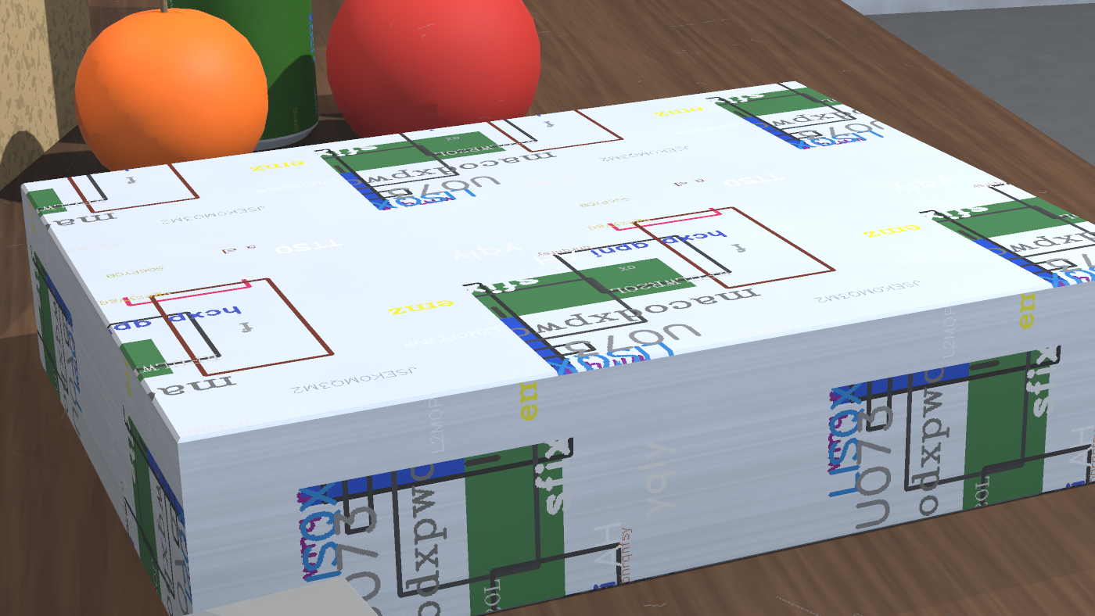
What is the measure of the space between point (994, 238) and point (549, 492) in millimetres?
138

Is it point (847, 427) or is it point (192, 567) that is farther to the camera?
point (847, 427)

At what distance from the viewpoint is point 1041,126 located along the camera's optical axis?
3.587 metres

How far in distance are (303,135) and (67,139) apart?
92 mm

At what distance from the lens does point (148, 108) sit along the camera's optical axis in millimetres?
724

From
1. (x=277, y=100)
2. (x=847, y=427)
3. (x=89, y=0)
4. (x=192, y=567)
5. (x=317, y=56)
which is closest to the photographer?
(x=192, y=567)

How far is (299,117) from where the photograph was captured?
0.806 metres

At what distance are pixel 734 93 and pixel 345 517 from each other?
25.9 cm

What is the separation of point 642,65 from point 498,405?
0.476 metres

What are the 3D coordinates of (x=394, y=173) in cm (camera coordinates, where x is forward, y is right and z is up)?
(59.0, -4.2, 3.6)

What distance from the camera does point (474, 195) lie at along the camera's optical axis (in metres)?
0.571

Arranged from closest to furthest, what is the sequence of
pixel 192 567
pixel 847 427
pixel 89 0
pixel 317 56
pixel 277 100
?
pixel 192 567
pixel 847 427
pixel 277 100
pixel 317 56
pixel 89 0

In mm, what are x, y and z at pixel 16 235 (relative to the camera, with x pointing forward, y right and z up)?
(718, -176, 24)

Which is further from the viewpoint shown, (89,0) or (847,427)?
(89,0)

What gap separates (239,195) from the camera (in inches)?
22.66

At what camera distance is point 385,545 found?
0.452 meters

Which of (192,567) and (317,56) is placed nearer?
(192,567)

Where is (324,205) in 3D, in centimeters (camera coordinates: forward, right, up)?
(56.5, -5.8, 2.7)

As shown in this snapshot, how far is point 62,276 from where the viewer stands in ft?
1.779

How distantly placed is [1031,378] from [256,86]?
1.100ft

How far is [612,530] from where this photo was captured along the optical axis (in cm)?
47.2

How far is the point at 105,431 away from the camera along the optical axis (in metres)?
0.515
